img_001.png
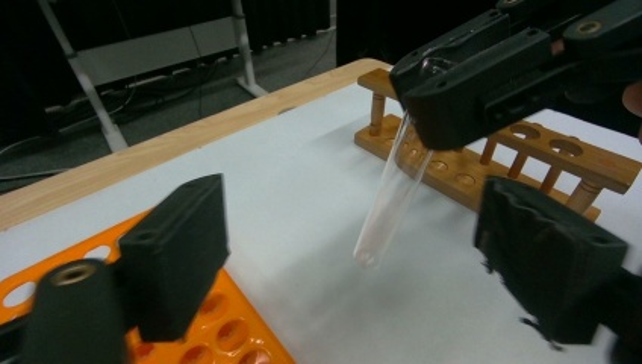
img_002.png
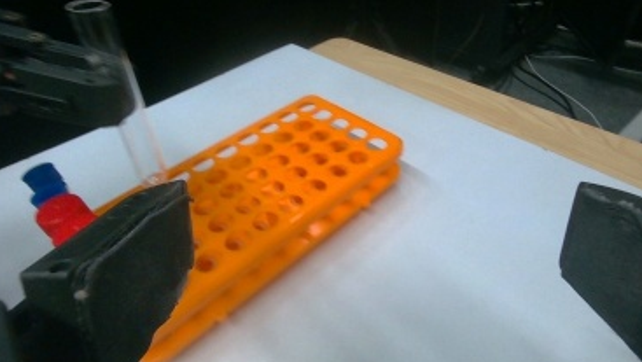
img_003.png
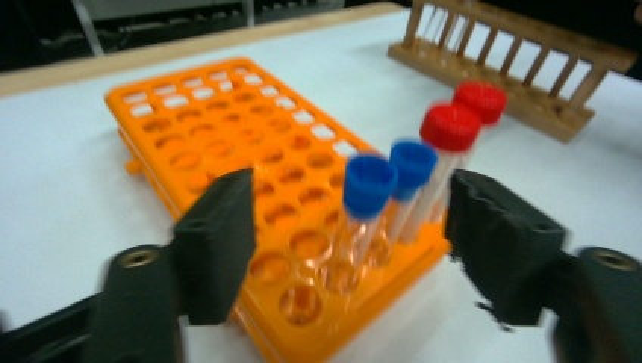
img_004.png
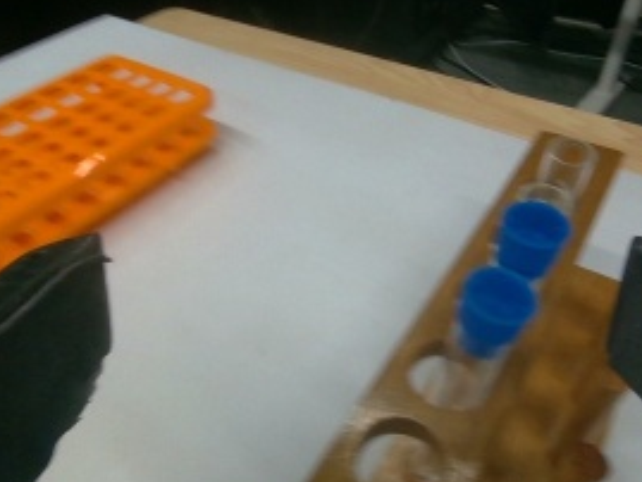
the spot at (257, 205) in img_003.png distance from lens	17.8 cm.
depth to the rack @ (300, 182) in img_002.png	28.7 cm.
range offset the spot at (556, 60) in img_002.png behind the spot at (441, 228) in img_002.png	138.8 cm.
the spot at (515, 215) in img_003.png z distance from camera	7.2 cm.
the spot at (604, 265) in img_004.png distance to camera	28.5 cm.
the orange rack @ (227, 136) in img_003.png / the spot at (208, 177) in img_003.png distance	3.8 cm.
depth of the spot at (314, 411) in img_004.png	23.3 cm.
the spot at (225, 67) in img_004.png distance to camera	48.5 cm.
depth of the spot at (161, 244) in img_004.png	31.6 cm.
